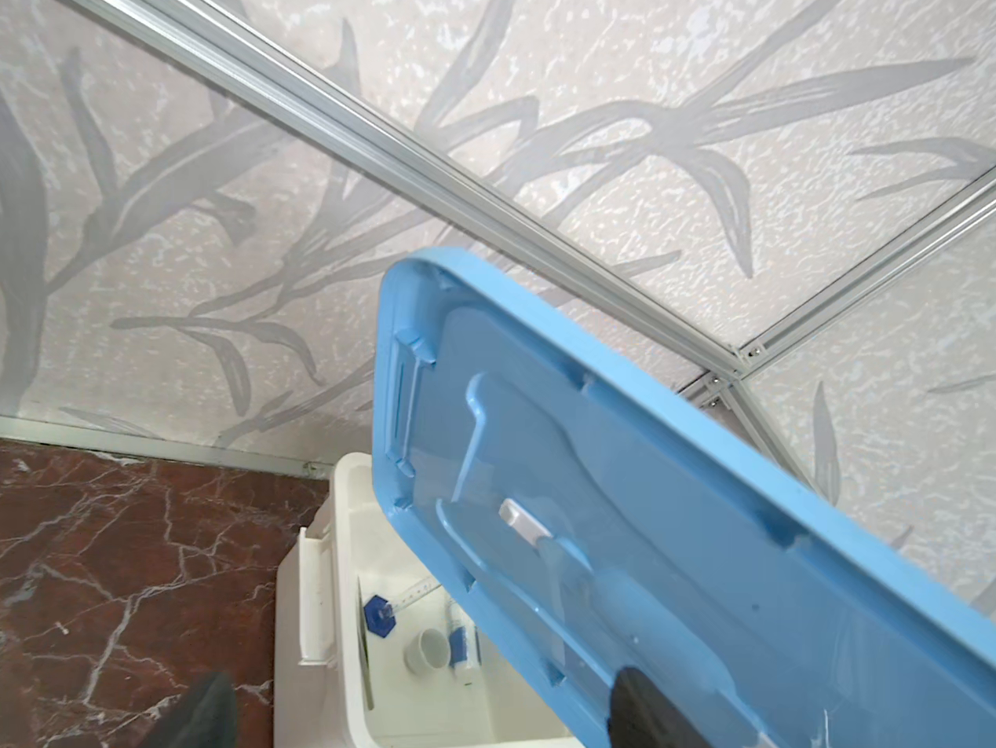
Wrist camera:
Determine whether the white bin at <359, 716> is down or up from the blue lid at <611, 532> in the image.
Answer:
down
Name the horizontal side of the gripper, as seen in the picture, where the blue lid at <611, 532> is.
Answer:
right
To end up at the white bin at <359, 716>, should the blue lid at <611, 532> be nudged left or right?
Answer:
left
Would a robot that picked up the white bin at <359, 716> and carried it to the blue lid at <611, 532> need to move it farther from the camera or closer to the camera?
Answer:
closer
